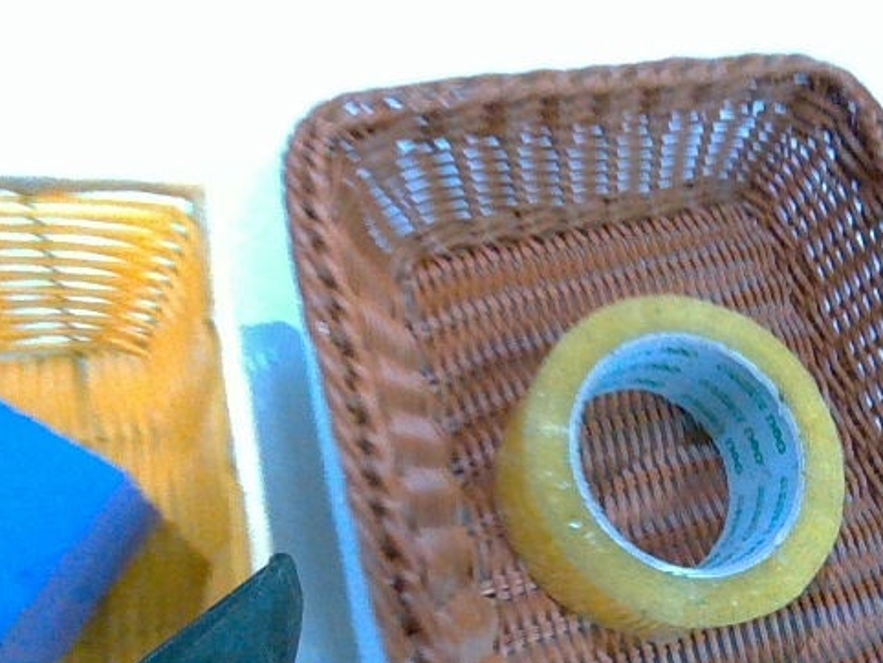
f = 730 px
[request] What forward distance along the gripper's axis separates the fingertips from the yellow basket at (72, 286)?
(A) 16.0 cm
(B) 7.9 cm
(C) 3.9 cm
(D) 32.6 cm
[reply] (A)
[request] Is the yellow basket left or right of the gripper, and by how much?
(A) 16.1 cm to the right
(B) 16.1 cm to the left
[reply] (B)
